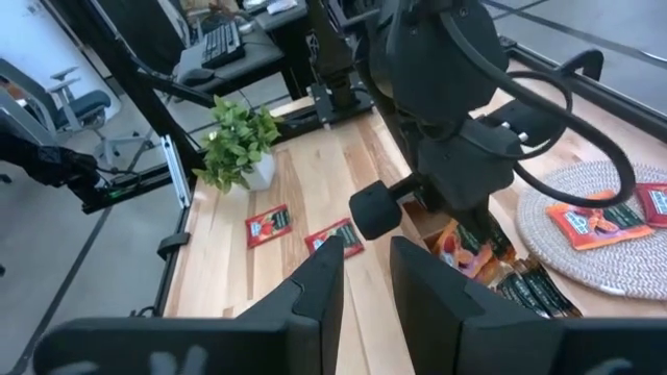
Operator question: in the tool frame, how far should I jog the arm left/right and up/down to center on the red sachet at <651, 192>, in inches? 13.5 inches right, 3.1 inches down
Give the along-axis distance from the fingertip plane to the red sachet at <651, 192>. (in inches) approximately 10.0 inches
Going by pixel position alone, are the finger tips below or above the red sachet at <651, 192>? below
